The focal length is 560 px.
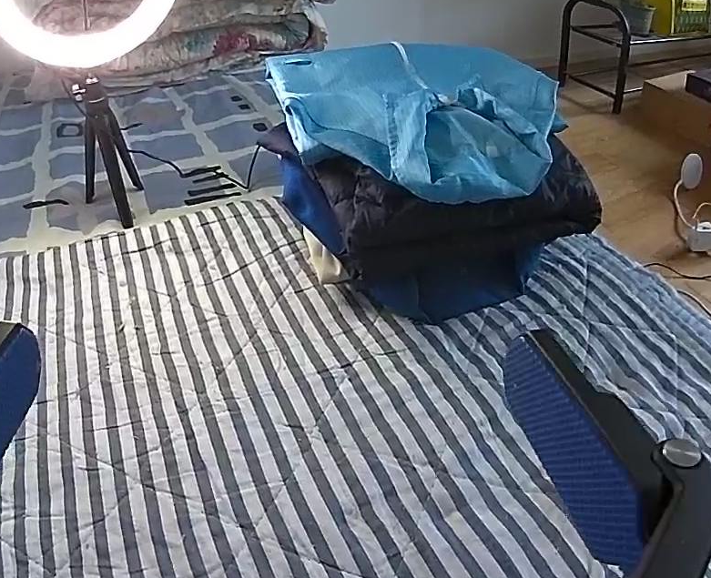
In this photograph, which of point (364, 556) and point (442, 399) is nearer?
point (364, 556)

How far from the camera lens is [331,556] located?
0.365 metres

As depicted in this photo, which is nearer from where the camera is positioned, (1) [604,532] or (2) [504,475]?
(1) [604,532]

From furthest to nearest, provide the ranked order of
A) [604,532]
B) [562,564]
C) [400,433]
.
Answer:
1. [400,433]
2. [562,564]
3. [604,532]

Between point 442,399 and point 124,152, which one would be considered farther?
point 124,152

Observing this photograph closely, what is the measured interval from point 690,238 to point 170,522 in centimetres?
135.5

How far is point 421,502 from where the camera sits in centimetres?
40.3

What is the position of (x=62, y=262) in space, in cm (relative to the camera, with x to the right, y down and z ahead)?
(-35.2, -2.2, 61.7)

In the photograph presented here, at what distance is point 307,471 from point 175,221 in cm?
39.7

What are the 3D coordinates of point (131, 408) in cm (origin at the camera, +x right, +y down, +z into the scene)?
(-19.1, 11.1, 46.2)

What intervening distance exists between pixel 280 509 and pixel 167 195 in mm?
540

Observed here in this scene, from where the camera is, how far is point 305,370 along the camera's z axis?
512 millimetres

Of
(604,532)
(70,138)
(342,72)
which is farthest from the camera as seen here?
(70,138)

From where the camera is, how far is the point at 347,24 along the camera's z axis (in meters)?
1.765

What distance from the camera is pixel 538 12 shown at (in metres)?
2.139

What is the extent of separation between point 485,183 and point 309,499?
315 millimetres

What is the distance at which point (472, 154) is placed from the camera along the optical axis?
52.8 cm

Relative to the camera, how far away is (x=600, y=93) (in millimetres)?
2092

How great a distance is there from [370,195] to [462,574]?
33.7 centimetres

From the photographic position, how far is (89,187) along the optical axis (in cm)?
74.8

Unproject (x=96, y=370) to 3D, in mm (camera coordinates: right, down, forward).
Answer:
(-240, 86, 492)

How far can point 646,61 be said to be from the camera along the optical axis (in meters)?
2.131

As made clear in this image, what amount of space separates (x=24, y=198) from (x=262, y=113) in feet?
1.576
